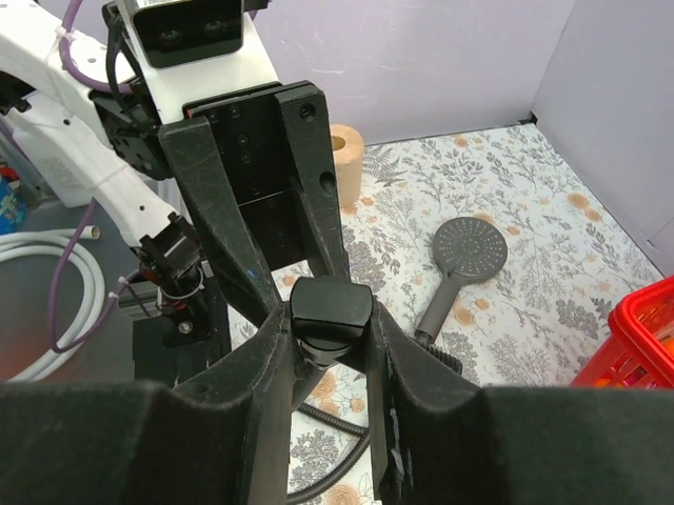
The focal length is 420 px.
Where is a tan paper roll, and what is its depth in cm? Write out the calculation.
Pixel: (348, 141)
Edges: (345, 126), (354, 202)
Apparent size = sqrt((354 - 345)^2 + (202 - 126)^2) = 77 px
Real size ≈ 13.4 cm
Distance = focal length * real size / apparent size = 420 * 13.4 / 77 = 73.1 cm
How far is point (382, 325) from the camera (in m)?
0.12
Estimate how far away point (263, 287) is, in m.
0.18
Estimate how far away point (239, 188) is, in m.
0.20
